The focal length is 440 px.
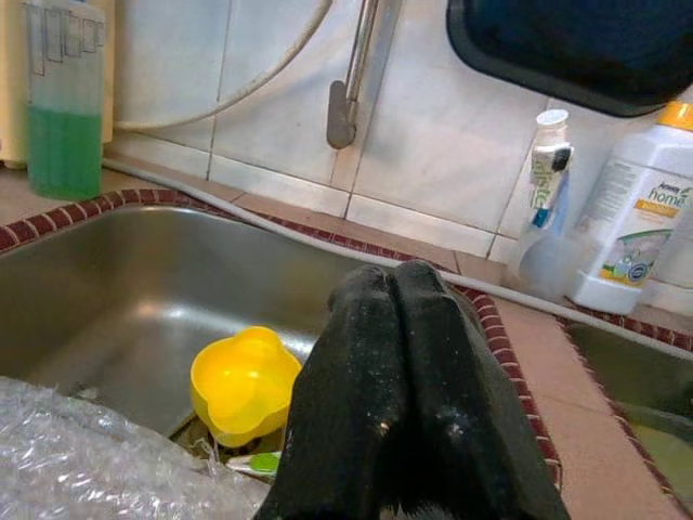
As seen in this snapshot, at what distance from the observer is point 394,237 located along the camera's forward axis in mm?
558

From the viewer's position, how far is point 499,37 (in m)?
0.446

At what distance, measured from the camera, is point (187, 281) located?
20.43 inches

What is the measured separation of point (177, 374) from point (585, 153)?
528 millimetres

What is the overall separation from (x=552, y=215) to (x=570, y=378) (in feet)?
0.565

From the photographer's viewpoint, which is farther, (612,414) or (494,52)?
(494,52)

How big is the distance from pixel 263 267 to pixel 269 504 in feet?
1.530

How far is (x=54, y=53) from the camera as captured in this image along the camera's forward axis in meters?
0.364

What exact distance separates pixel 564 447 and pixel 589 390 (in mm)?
90

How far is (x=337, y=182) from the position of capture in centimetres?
56.4

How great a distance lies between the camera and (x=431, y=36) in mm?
491

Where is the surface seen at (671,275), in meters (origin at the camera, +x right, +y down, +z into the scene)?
(0.414, 0.026, 0.544)

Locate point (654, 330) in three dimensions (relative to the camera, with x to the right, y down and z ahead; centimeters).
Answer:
(35.2, 8.6, 48.9)

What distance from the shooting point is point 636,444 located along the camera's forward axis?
0.289 m

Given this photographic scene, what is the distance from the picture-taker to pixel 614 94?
45.7cm

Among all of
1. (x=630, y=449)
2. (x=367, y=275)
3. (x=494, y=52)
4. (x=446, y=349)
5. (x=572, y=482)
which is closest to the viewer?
(x=446, y=349)

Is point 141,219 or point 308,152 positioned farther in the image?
point 308,152

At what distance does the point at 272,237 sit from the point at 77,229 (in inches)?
7.55

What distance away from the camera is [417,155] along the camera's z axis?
54.0 centimetres

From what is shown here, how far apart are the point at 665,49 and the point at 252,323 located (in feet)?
1.719

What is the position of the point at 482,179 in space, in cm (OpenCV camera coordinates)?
(17.1, -9.4, 54.0)

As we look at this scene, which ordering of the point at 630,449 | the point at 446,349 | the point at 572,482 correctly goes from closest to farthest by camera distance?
the point at 446,349 < the point at 572,482 < the point at 630,449
